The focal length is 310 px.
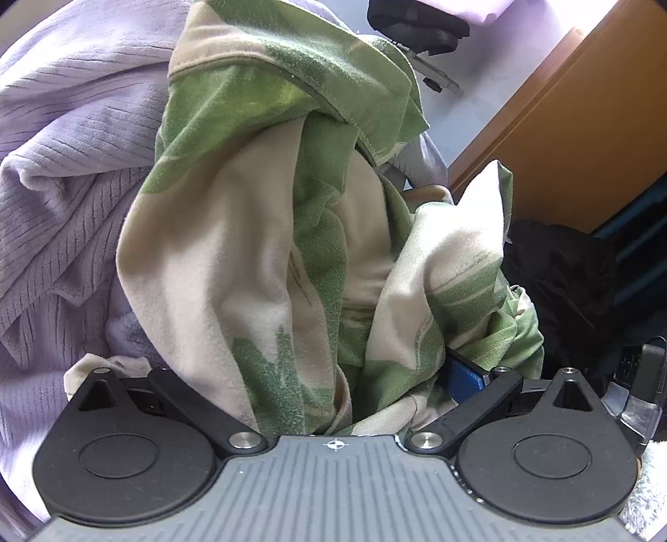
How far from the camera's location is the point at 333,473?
53mm

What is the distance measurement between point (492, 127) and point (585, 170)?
0.20 meters

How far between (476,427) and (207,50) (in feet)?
0.42

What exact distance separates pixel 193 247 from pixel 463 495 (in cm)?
9.0

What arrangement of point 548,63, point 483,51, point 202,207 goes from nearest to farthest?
1. point 202,207
2. point 548,63
3. point 483,51

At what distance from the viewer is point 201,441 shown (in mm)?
59

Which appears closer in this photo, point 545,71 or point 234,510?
point 234,510

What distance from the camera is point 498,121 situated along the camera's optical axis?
446 mm

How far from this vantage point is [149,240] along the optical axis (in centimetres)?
7.8

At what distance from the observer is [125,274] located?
0.251 ft

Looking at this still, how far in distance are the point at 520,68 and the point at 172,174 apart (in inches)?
29.50

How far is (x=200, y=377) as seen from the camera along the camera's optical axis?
77 mm

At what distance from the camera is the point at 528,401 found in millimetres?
80

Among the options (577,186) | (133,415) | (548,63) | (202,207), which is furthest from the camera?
(577,186)

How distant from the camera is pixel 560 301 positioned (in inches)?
12.79

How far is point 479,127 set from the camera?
636 millimetres

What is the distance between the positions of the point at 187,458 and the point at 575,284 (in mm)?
492

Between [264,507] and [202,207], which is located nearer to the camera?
[264,507]

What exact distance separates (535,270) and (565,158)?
0.25 metres

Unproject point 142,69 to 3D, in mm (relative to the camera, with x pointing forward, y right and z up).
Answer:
(113, -101, 107)

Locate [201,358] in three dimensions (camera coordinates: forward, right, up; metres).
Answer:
(0.077, -0.036, -0.023)

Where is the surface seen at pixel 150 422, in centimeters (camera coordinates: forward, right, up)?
(6.0, -4.6, -3.7)

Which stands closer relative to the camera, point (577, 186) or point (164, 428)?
point (164, 428)
